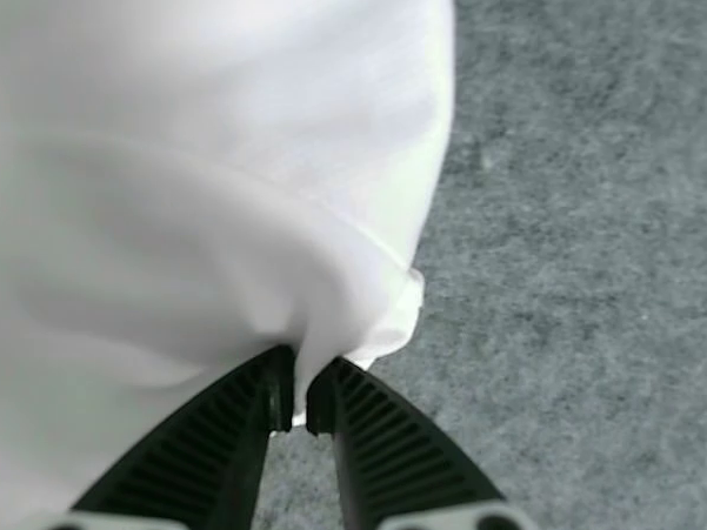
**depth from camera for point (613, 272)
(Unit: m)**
0.143

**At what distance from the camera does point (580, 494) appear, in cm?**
15.1

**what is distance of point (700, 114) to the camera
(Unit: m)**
0.137

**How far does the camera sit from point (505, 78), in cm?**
13.6

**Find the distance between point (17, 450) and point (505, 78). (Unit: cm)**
15.6

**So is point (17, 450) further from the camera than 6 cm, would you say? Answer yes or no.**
Yes.

